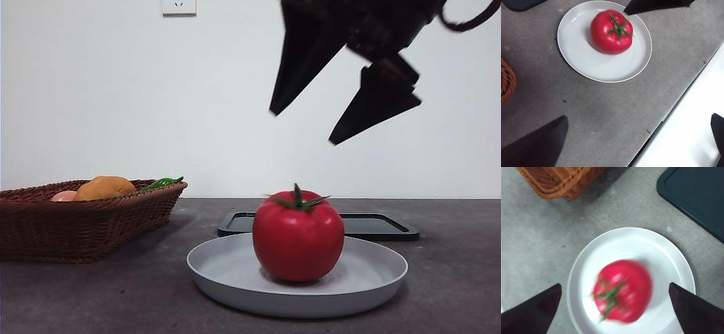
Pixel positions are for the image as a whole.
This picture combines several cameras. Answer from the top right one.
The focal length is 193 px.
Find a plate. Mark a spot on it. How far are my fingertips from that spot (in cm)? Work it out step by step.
Where the fingertips would meet: pixel (641, 119), depth ≈ 12.3 cm
Plate: pixel (581, 56), depth ≈ 37.3 cm
Ahead = object depth - fingertip depth = 37.3 - 12.3 = 25.0 cm
Right of the fingertips ≈ -11.3 cm
Down from the fingertips ≈ -6.2 cm
Distance = √(ahead² + right² + down²) = √(25.0² + (-11.3)² + (-6.2)²) = 28.1 cm
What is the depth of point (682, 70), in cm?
43.8
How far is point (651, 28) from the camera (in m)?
0.46
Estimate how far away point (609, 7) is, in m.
0.43
